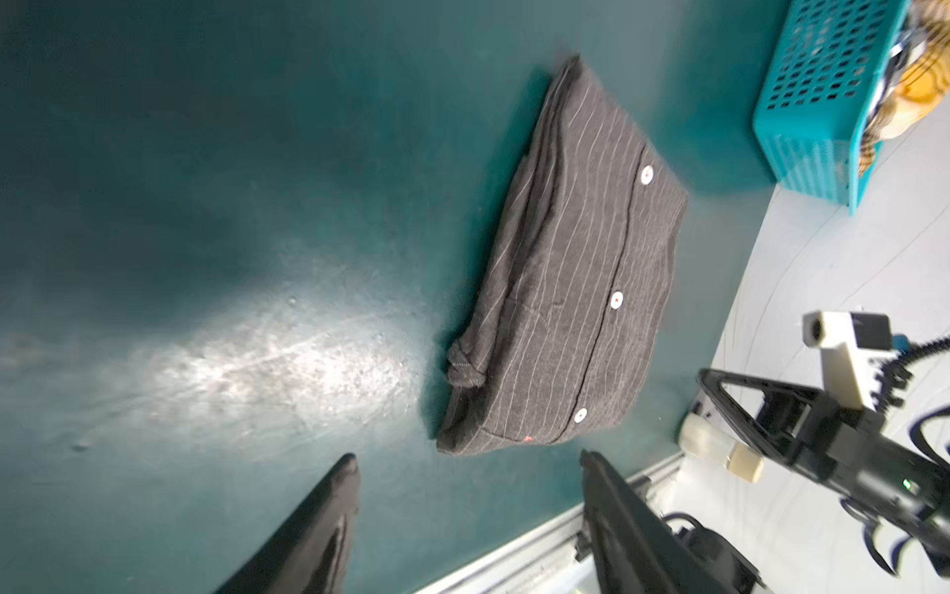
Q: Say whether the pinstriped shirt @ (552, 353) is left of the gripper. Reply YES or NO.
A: NO
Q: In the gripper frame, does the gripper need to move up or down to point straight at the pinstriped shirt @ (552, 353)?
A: down
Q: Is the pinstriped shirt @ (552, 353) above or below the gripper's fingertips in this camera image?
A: above
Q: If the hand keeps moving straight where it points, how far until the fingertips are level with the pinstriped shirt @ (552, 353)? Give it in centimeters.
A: 10.9
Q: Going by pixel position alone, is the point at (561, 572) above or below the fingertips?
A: below
